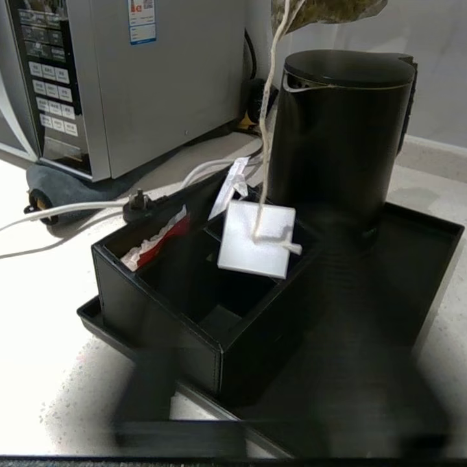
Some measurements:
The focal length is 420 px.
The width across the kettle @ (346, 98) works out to 4.8 inches.
